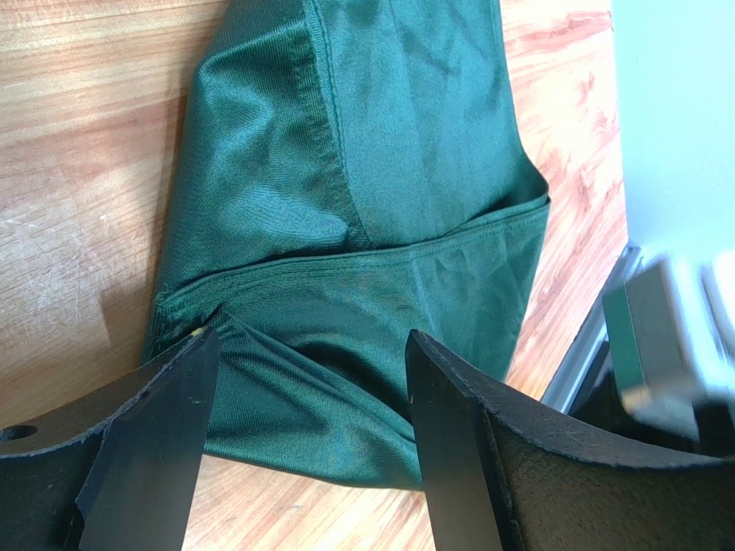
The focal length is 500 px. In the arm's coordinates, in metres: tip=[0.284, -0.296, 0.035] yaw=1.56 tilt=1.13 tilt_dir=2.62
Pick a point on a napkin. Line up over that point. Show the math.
Napkin: at (367, 172)
Going straight down, the gripper lands at: (257, 338)
Error right in the picture ≈ 0.053 m
Error up in the picture ≈ 0.066 m
Picture right, in the arm's axes = (cos(yaw), sin(yaw)) = (cos(1.56), sin(1.56)) = (0.011, 1.000)
Picture up, in the arm's axes = (-sin(yaw), cos(yaw)) = (-1.000, 0.011)
Move = error right × picture right + error up × picture up = 0.053 × (0.011, 1.000) + 0.066 × (-1.000, 0.011) = (-0.065, 0.054) m
Target = tip + move = (0.284, -0.296) + (-0.065, 0.054) = (0.219, -0.242) m
Distance to move = √((-0.065)² + 0.054²) = 0.085 m
Lined up before moving (within 0.02 m)? 0.085 ≥ 0.02, so no
